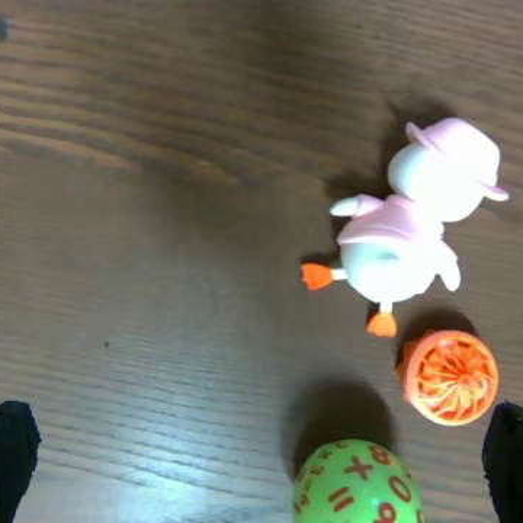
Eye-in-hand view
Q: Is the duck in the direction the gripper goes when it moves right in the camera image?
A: yes
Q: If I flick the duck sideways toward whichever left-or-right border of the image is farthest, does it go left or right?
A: left
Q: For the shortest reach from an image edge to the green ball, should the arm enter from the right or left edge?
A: right
